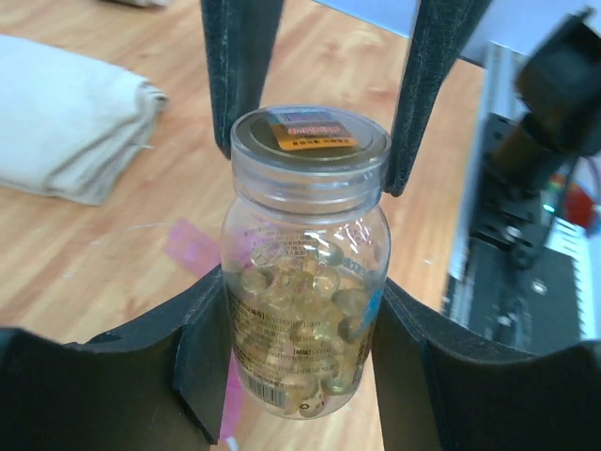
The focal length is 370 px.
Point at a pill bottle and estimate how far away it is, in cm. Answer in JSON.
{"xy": [305, 234], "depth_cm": 8.9}
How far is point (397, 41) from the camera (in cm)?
52.1
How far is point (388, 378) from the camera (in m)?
0.11
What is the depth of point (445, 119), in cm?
43.4
